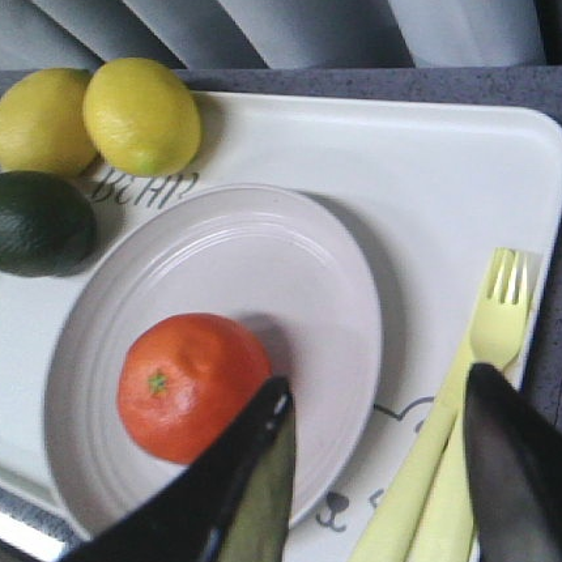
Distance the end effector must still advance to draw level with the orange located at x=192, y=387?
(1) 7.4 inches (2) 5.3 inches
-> 2
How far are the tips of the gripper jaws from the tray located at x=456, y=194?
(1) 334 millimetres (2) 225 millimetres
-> 2
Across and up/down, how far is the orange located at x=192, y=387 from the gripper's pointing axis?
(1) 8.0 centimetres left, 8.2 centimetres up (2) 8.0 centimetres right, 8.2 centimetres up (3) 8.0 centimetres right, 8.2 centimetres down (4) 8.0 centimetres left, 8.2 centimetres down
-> 4
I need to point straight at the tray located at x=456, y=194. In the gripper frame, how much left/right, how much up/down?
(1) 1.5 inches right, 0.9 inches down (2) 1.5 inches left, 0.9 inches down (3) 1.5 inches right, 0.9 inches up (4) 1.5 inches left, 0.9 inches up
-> 1
